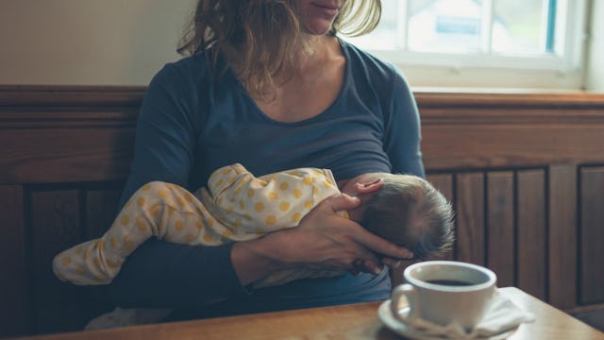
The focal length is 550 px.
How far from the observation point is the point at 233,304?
101 cm

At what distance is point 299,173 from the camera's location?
1006mm

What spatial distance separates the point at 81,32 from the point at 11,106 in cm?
26

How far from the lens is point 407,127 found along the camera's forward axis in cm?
123

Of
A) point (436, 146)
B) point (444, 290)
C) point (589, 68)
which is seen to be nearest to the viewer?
point (444, 290)

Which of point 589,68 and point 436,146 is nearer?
point 436,146

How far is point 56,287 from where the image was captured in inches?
49.4

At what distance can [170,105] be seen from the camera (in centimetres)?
111

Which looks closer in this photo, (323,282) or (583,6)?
(323,282)

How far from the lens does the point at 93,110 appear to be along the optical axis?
4.01 ft

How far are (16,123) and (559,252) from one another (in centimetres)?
152

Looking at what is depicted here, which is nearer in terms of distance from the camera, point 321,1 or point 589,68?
point 321,1

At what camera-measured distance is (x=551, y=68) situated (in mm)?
1908

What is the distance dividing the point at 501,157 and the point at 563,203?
270 mm

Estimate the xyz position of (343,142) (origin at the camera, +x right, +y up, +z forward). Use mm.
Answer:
(84, 57, 1130)

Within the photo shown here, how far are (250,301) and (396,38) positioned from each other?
1.11 metres

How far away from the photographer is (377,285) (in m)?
1.09

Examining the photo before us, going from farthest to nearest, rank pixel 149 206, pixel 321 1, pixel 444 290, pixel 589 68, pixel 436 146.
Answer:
pixel 589 68 > pixel 436 146 > pixel 321 1 > pixel 149 206 > pixel 444 290

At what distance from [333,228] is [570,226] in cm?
106

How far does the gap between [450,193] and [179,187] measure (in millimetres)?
816

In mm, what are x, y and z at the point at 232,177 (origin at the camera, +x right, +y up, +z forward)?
(-127, -13, 1008)

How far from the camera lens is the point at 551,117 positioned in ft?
5.24

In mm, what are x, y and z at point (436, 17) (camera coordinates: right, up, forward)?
(450, 510, 1836)
